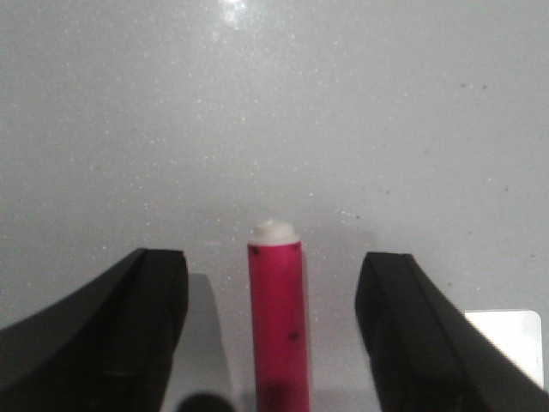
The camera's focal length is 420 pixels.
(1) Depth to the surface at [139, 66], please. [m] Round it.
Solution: That's 0.14 m.
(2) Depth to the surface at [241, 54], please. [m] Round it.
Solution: That's 0.14 m.
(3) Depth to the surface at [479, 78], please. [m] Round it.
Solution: That's 0.13 m.
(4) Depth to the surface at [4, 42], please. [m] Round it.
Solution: That's 0.14 m.
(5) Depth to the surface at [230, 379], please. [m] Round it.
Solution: That's 0.13 m.
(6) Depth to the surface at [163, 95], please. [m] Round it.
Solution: That's 0.14 m.
